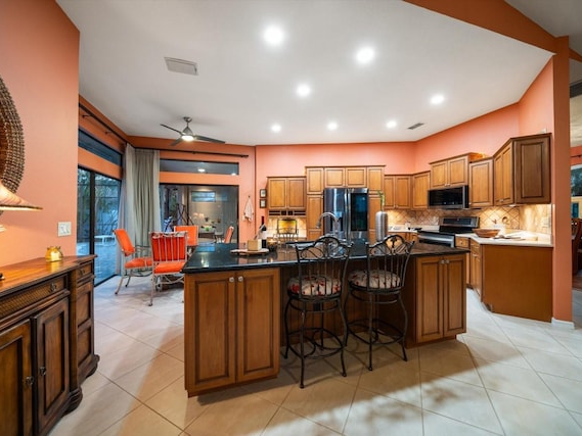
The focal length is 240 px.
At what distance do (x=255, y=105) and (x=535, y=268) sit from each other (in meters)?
4.33

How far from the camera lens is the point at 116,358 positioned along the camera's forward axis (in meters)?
2.07

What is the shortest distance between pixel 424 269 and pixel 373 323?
2.79ft

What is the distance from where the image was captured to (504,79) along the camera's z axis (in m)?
3.11

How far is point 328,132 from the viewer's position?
16.7 feet

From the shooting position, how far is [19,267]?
144 centimetres

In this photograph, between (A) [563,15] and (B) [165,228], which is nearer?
(A) [563,15]

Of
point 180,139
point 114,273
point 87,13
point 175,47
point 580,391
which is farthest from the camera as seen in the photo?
point 114,273

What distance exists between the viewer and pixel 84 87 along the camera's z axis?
3280mm

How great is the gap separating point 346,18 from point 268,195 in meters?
3.81

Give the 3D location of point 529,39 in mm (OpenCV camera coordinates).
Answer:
(2479, -1861, 2478)

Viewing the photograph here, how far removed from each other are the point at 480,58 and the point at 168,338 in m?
4.58

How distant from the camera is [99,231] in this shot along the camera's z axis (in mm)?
4423

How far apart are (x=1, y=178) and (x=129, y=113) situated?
11.0ft

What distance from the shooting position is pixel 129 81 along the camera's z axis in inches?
123

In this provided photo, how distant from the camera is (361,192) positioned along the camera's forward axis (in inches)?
202

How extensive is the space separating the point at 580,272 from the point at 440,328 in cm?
564

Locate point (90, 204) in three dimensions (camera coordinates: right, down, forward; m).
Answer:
(-3.41, -0.23, 4.04)

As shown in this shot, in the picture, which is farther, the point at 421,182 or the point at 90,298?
the point at 421,182

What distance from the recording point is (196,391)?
1569 millimetres

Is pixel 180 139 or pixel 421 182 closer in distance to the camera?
pixel 180 139

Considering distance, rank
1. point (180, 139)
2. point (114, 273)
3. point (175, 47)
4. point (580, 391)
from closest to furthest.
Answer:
point (580, 391) < point (175, 47) < point (180, 139) < point (114, 273)

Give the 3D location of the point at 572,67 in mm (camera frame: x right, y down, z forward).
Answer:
(3644, -1947, 3087)
